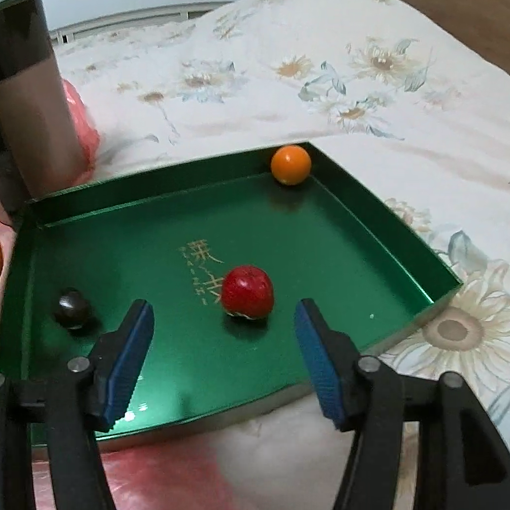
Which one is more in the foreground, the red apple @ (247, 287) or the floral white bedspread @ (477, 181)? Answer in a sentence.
Of the red apple @ (247, 287) and the floral white bedspread @ (477, 181), nearest the camera position is the red apple.
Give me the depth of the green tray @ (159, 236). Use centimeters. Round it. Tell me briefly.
The green tray @ (159, 236) sits 25cm from the camera.
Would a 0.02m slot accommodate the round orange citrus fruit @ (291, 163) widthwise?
No
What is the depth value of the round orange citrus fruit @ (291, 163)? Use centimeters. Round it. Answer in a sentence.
From the lens, the round orange citrus fruit @ (291, 163) is about 28cm away.
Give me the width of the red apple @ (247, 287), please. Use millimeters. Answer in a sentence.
The real-world width of the red apple @ (247, 287) is close to 30mm.
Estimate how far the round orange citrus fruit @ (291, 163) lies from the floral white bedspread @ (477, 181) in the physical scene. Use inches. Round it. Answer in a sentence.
Measured in 3D, the distance from the floral white bedspread @ (477, 181) to the round orange citrus fruit @ (291, 163) is 10in.
